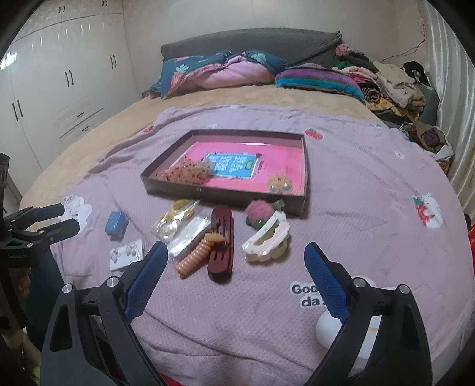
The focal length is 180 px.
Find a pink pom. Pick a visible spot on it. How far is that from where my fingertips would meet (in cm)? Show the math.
Where the fingertips would meet: at (237, 245), depth ≈ 12.9 cm
Pink pom: at (259, 209), depth ≈ 24.6 cm
Forward = object depth − fingertip depth = 24.6 − 12.9 = 11.7 cm
Right of the fingertips ≈ 3.2 cm
Down from the fingertips ≈ -1.7 cm
Total distance = √(forward² + right² + down²) = √(11.7² + 3.2² + (-1.7)²) = 12.2 cm
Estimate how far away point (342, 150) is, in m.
0.384
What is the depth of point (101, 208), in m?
0.326
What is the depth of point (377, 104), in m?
1.057
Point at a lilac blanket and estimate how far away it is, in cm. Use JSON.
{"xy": [385, 213], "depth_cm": 23.5}
